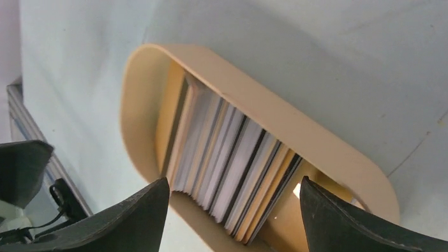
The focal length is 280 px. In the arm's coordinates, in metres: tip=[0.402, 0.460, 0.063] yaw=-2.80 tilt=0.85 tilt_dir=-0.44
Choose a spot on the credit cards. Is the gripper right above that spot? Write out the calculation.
Credit cards: pixel (231, 166)
Where the gripper would land: (245, 178)
Offset right in the picture ≈ -0.010 m
Offset up in the picture ≈ 0.006 m
Picture right, in the arm's axes = (cos(yaw), sin(yaw)) = (cos(-2.80), sin(-2.80)) = (-0.942, -0.335)
Picture up, in the arm's axes = (-sin(yaw), cos(yaw)) = (0.335, -0.942)
Move = offset right · picture right + offset up · picture up = -0.010 · (-0.942, -0.335) + 0.006 · (0.335, -0.942) = (0.011, -0.002) m
New position = tip + move = (0.402, 0.460) + (0.011, -0.002) = (0.413, 0.458) m
Length of the move = √(0.011² + (-0.002)²) = 0.011 m
Lined up (within 0.02 m)? 0.011 < 0.02, so yes
